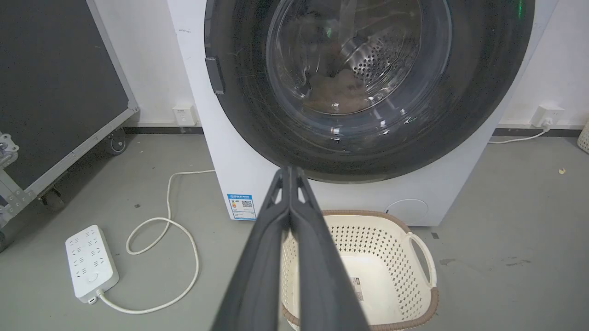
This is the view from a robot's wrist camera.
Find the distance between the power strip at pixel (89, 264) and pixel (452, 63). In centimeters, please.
94.7 cm
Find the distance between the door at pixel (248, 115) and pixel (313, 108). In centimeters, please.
14.0 cm
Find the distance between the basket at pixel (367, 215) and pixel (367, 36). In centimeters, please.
38.2 cm
